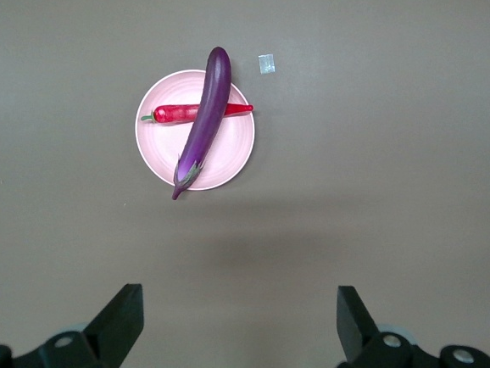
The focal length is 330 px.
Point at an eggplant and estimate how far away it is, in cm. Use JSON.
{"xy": [217, 87], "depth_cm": 49.1}
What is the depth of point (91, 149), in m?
0.57
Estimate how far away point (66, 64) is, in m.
0.56
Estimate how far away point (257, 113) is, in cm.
56.1
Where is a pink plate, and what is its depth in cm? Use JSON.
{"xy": [160, 141], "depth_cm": 56.2}
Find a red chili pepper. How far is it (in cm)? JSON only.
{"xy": [166, 114], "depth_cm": 52.6}
